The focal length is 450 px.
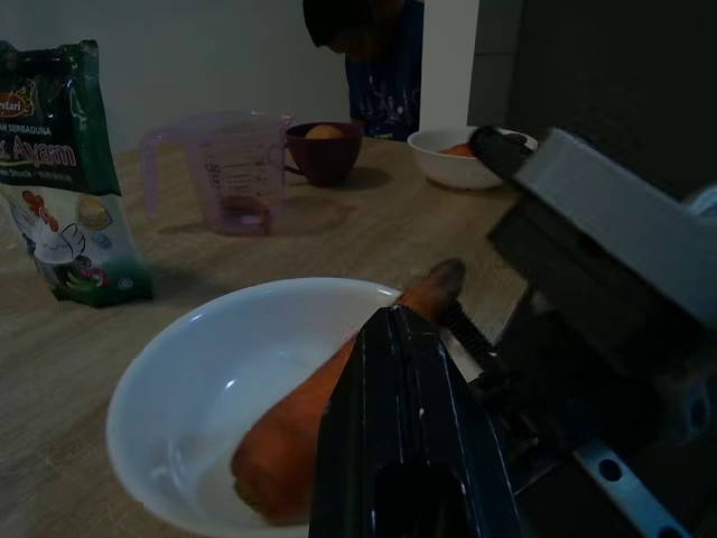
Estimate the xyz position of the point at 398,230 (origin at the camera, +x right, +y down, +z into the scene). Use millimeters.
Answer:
(45, -44, 448)

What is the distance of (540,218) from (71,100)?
0.28 m

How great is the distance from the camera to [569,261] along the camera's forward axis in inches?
3.86

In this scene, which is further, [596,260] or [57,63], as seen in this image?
[57,63]

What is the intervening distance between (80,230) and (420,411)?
1.023 feet

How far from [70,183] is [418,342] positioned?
0.29 meters

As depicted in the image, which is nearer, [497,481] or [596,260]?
[497,481]

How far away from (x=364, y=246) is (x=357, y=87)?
3.011ft

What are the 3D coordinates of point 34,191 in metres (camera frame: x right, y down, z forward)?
(-0.219, -0.058, 0.305)

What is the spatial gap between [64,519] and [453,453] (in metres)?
0.20

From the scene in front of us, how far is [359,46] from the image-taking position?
1.03 metres

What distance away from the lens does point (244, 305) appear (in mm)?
250

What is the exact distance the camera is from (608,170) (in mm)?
88

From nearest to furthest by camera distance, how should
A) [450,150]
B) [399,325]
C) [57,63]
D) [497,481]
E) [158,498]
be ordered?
[497,481]
[399,325]
[158,498]
[57,63]
[450,150]

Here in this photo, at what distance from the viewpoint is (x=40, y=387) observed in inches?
10.24

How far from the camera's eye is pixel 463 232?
0.44m

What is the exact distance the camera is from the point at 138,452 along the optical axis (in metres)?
0.18

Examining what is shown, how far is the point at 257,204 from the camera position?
1.407ft

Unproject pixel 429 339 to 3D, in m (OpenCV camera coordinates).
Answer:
(0.014, 0.012, 0.084)

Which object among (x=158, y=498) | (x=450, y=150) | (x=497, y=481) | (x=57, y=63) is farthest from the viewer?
(x=450, y=150)

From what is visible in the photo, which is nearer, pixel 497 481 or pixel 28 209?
pixel 497 481

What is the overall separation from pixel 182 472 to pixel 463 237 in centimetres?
32.3

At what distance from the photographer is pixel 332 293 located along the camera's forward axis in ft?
0.84
